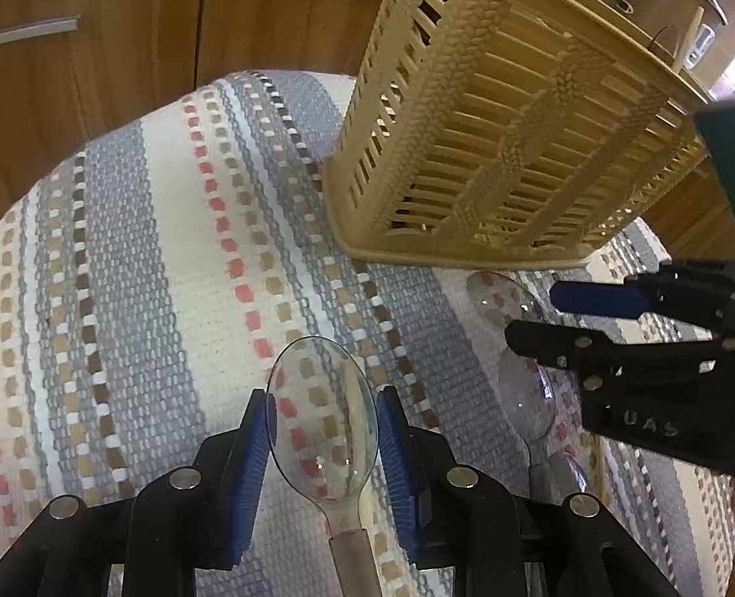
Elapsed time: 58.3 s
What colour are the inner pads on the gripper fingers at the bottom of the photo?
Dark blue
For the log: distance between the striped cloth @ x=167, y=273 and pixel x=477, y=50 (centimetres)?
14.8
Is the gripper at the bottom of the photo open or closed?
Open
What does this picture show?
A black gripper reaches toward a clear spoon on a striped woven cloth, with more spoons, a slatted basket and another black gripper nearby.
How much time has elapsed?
58.3 s
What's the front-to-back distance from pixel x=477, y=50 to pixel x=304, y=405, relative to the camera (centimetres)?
5.4
